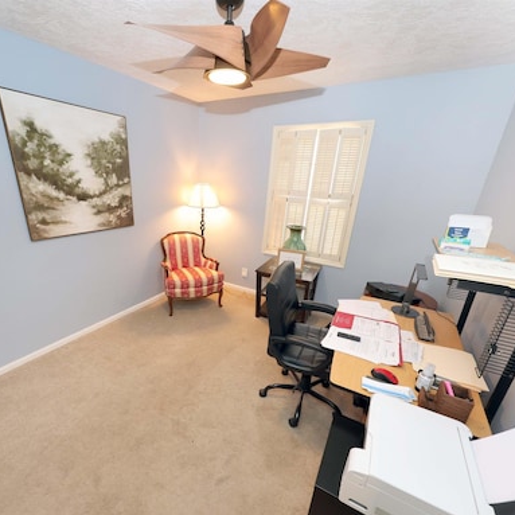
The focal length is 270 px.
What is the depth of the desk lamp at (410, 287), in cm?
170.8
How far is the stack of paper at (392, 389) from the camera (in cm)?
109.9
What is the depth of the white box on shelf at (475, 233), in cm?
127.3
